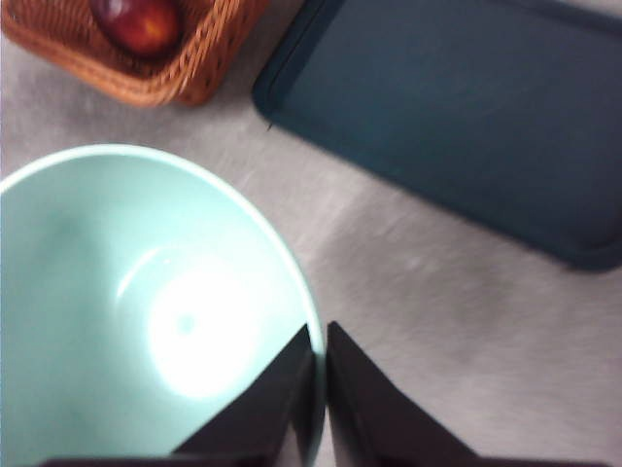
how far between the pale green bowl seen at (146, 311) and the tray seen at (466, 107) 23.0 cm
Does the tray seen at (466, 107) fall at a range of less than 40 cm from the camera? Yep
If you stretched a string from the point at (204, 280) straight to the red fruit seen at (141, 21), how long would it be? 23.4 cm
Say how far the point at (553, 452) is from the point at (155, 164). 24.0 cm
Estimate the camera's range to the point at (308, 203). 29.9 cm
Between the point at (18, 96) and the point at (284, 357), what's the distance? 41.9 cm
